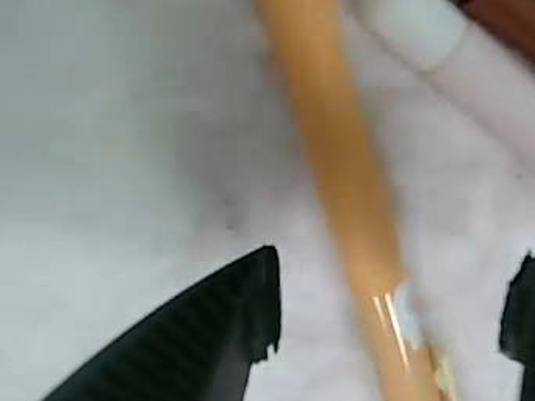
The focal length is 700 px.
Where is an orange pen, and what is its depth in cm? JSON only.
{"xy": [298, 8], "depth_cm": 12.1}
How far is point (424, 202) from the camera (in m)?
0.14
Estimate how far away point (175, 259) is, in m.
0.13
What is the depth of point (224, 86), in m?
0.12
